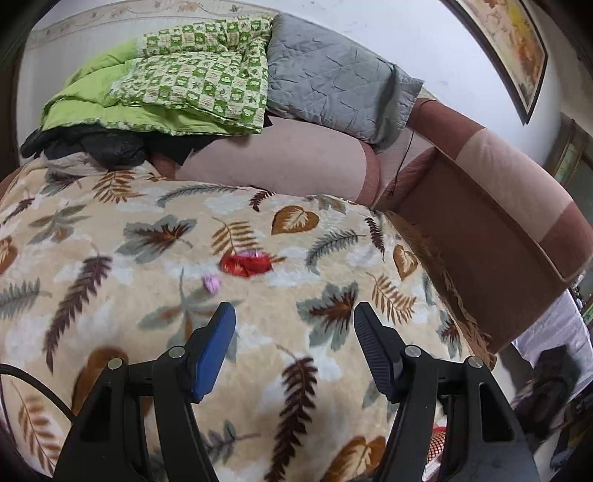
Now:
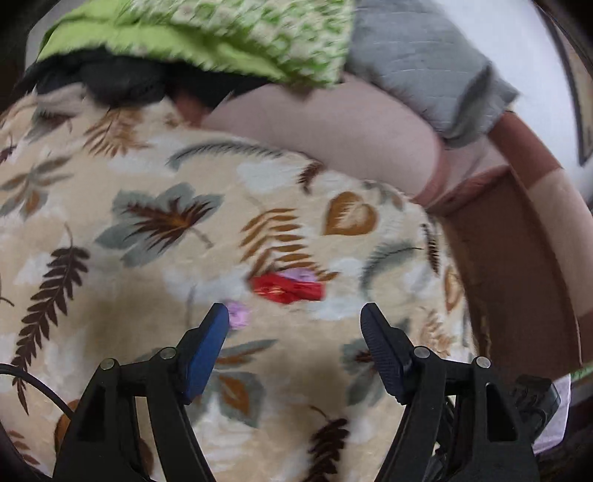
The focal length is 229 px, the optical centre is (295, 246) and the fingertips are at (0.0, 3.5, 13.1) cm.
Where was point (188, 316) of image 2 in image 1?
[181, 285]
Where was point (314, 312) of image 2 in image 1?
[270, 281]
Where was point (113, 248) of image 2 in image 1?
[128, 254]
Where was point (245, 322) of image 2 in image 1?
[218, 285]
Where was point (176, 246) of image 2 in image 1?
[170, 249]
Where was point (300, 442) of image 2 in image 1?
[272, 374]
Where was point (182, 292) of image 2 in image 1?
[176, 272]
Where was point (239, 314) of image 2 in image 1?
[214, 282]
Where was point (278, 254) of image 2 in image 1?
[239, 249]
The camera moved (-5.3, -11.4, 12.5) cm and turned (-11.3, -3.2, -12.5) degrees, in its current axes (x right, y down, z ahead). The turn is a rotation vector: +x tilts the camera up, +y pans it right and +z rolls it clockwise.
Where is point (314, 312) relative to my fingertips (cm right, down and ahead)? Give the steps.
Same point in image 1: (270, 281)
Lens distortion: small
With the camera's turn undone = (270, 281) rotated by (11.3, 3.2, 12.5) degrees = (281, 231)
Shift in y = 231 - 312 = -81 px
Pixels from centre = 231 - 246 = -15 px
Depth = (focal length * move down - pixels from centre * move ahead) / shift = (229 * (-11.4) - (-15) * 12.5) / (-81) = (-2610.6 - (-187.5)) / (-81) = -2423.1 / (-81) = 29.9 cm
Right of the camera ~ 2.5 cm
Down from the camera ~ 8.9 cm
Offset = (right, down, depth) - fingertips = (2.5, 8.9, 29.9) - (0.0, 3.5, 13.1) = (2.5, 5.4, 16.8) cm
If I closed now, would that point be between the fingertips? no
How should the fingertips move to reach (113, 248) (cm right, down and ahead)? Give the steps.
Same point in image 1: (128, 254)
Lens distortion: too large to triangulate
Depth ~ 20.3 cm
Right of the camera ~ -21.0 cm
Down from the camera ~ 0.2 cm
Offset = (right, down, depth) - fingertips = (-21.0, 0.2, 20.3) - (0.0, 3.5, 13.1) = (-21.0, -3.3, 7.2) cm
If I closed now, would that point be between the fingertips? no
